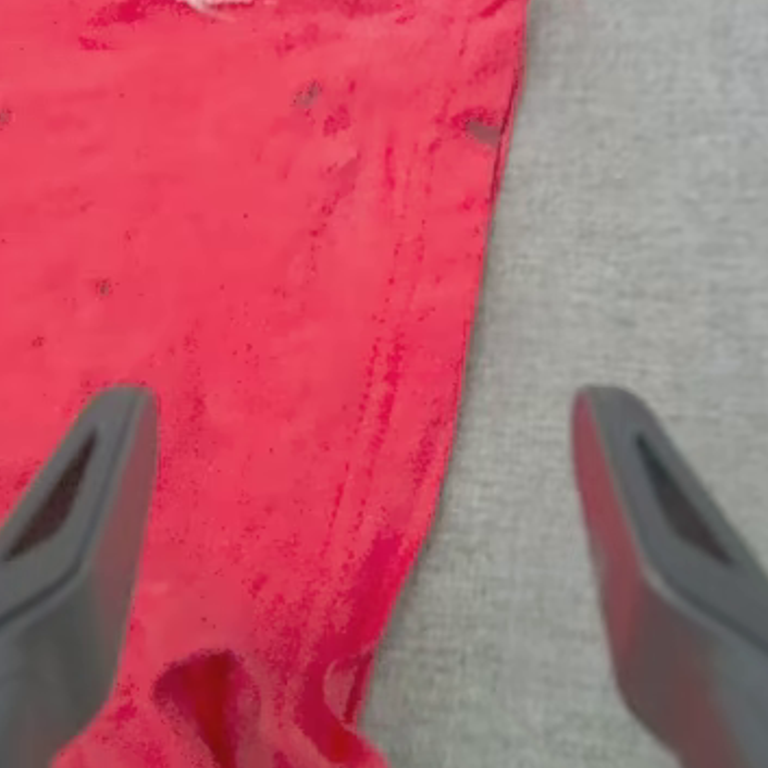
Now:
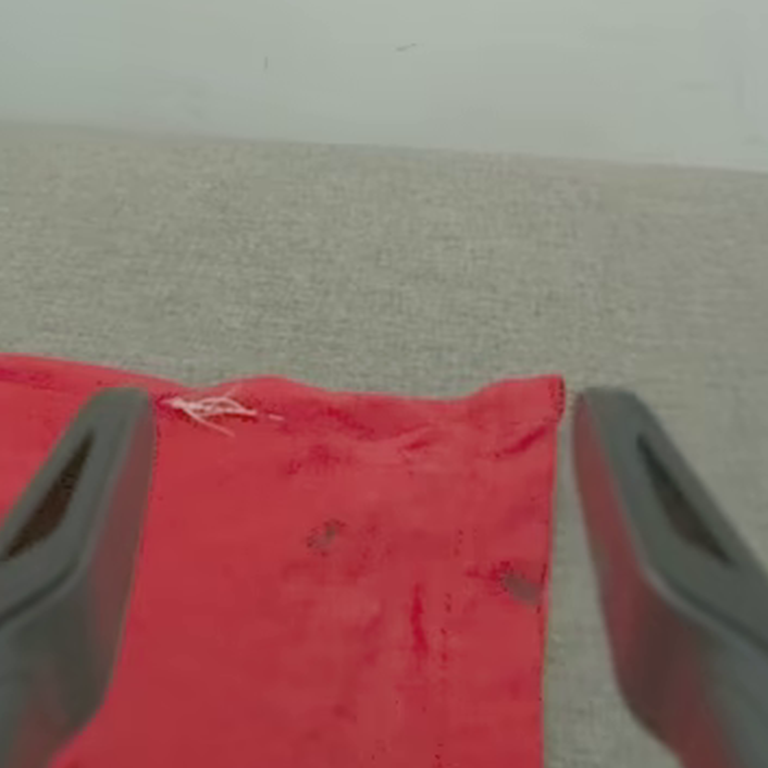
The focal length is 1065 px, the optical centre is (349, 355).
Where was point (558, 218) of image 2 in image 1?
out of view
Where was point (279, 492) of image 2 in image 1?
[274, 65]
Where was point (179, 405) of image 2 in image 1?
out of view
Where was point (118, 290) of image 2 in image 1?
out of view
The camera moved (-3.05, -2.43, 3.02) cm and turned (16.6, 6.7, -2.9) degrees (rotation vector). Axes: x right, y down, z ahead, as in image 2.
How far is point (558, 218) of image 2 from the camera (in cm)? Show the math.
Same point in image 1: out of view, so can't triangulate
Estimated depth ≈ 33.5 cm
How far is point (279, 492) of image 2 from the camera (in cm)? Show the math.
Same point in image 1: (274, 65)
Lens distortion: small
Corrected for the turn = (274, 65) rotated by (-16.6, -6.7, 2.9) degrees = (158, 372)
Shift in x = 158 - 279 = -121 px
Pixels from centre = 158 - 349 = -191 px
Depth = (focal length × move right - pixels from centre × move ahead) / shift = (1065 × (-3.05) - (-191) × 3.02) / (-121) = (-3248.25 - (-576.82)) / (-121) = -2671.43 / (-121) = 22.1 cm
